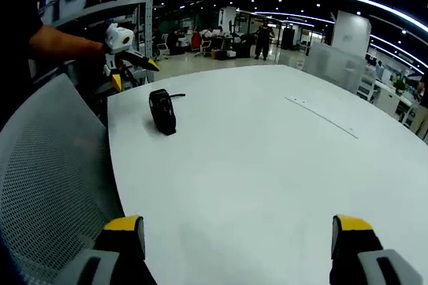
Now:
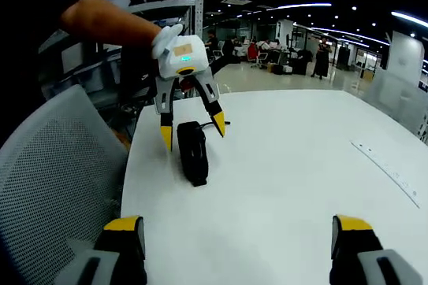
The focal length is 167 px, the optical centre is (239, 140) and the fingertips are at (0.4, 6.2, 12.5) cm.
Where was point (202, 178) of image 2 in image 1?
[172, 129]
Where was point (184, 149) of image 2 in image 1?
[155, 110]
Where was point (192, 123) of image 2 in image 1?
[161, 89]
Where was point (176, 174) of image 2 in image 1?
[151, 131]
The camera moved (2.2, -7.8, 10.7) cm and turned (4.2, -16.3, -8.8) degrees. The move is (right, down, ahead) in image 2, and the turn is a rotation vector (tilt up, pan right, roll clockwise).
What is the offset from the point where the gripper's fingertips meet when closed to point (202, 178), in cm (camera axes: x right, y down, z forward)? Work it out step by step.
In image 1: (172, 129)
Lens distortion: too large to triangulate
Depth ≈ 27.4 cm
Right of the camera ≈ -6.2 cm
Down from the camera ≈ 6.6 cm
From the fingertips = (right, down, depth) - fingertips = (-6.2, 6.6, 27.4) - (0.4, 6.2, 12.5) = (-6.6, 0.4, 14.9) cm
Would the fingertips close on that exact spot? no
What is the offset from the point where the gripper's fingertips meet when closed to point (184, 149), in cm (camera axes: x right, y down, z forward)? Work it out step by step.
In image 1: (155, 110)
Lens distortion: too large to triangulate
Depth ≈ 26.7 cm
Right of the camera ≈ -9.2 cm
Down from the camera ≈ 1.5 cm
From the fingertips = (right, down, depth) - fingertips = (-9.2, 1.5, 26.7) - (0.4, 6.2, 12.5) = (-9.6, -4.7, 14.2) cm
Would the fingertips close on that exact spot? no
